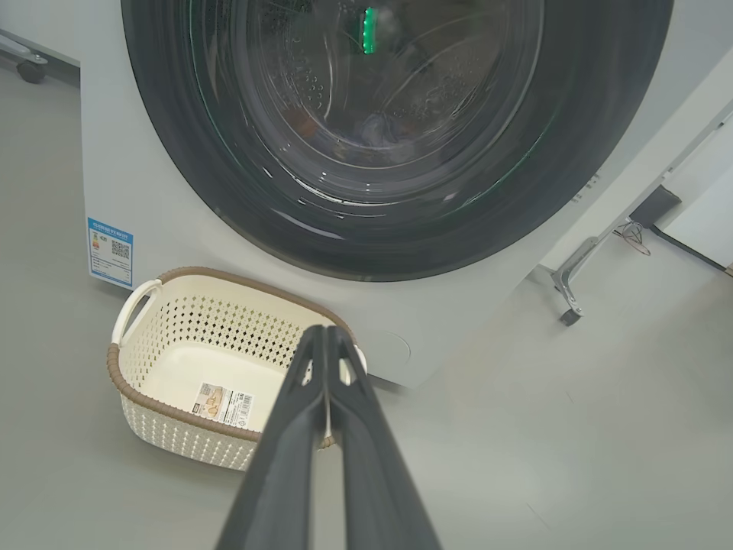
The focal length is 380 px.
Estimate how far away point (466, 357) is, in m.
0.793
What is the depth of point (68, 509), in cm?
37.0
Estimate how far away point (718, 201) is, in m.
2.392
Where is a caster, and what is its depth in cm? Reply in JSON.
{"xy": [31, 71], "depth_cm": 88.2}
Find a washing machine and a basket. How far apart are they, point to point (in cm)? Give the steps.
Washing machine: pixel (347, 147), depth ≈ 43.2 cm
Basket: pixel (201, 354), depth ≈ 54.9 cm
Gap across the image ≈ 33.1 cm
Depth gap = 54.9 - 43.2 = 11.7 cm
Straight-line distance = √(gap across the image² + depth gap²) = √(33.1² + 11.7²) = 35.1 cm
